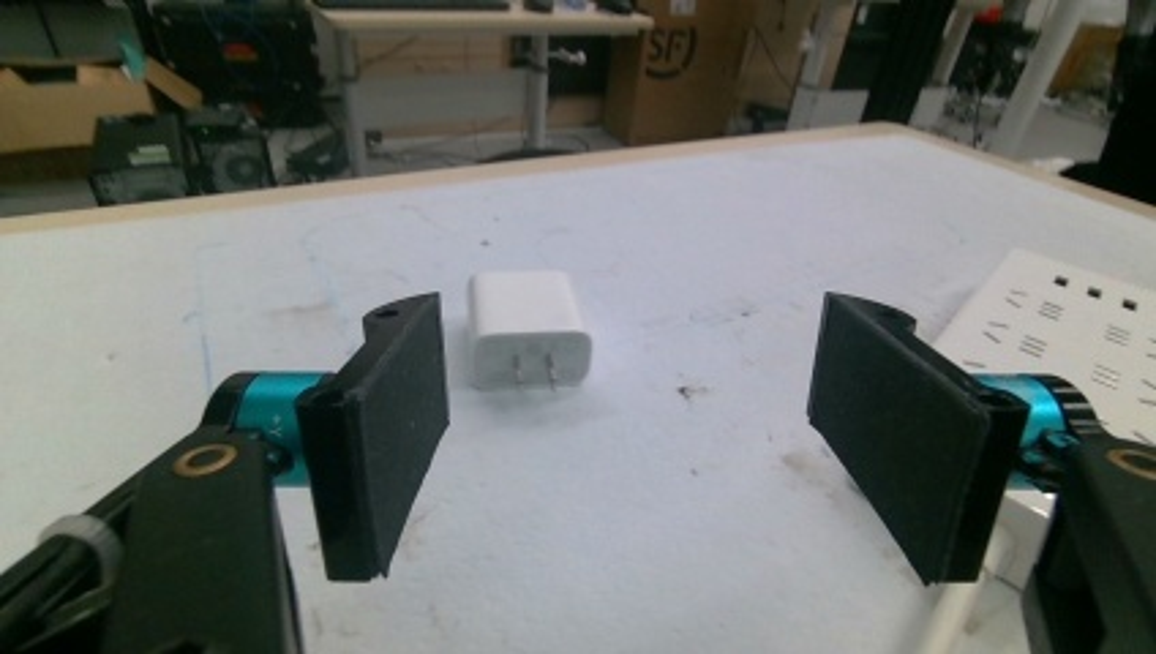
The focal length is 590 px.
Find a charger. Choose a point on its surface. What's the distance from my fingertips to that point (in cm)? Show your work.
Where the fingertips would meet: at (628, 366), depth ≈ 11.4 cm
Charger: at (530, 331), depth ≈ 22.8 cm
Forward = object depth - fingertip depth = 22.8 - 11.4 = 11.4 cm
Right of the fingertips ≈ -2.8 cm
Down from the fingertips ≈ -0.6 cm
Distance = √(forward² + right² + down²) = √(11.4² + (-2.8)² + (-0.6)²) = 11.8 cm
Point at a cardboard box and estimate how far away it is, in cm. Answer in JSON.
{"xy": [677, 64], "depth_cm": 256.3}
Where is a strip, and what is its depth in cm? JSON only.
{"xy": [1078, 320], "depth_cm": 26.7}
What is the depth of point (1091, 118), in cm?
321.4
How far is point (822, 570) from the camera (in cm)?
18.4
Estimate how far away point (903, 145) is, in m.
0.598
